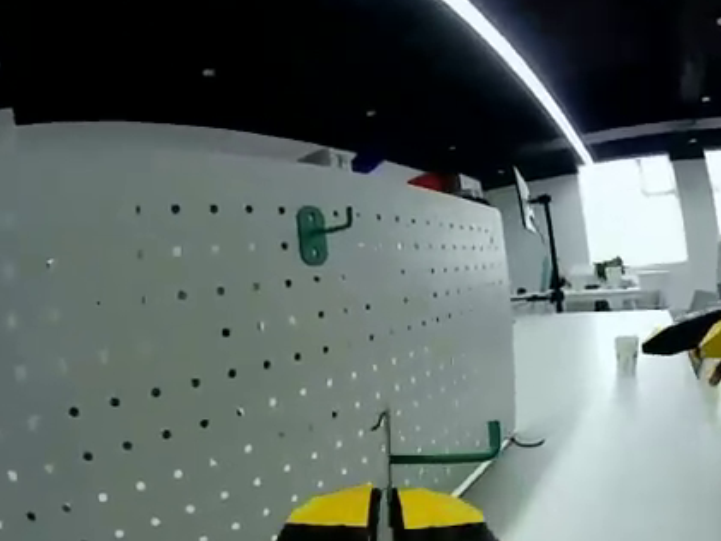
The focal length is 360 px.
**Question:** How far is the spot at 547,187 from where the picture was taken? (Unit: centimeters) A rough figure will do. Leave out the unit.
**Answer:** 516

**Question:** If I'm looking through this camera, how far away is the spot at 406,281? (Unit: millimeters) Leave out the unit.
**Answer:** 342

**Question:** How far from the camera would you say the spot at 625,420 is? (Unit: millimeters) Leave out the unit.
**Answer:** 458

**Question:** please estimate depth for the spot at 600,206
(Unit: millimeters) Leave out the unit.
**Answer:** 4595

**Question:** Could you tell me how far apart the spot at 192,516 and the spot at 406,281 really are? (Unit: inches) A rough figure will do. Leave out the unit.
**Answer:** 11

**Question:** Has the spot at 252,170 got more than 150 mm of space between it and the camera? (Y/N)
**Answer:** Y

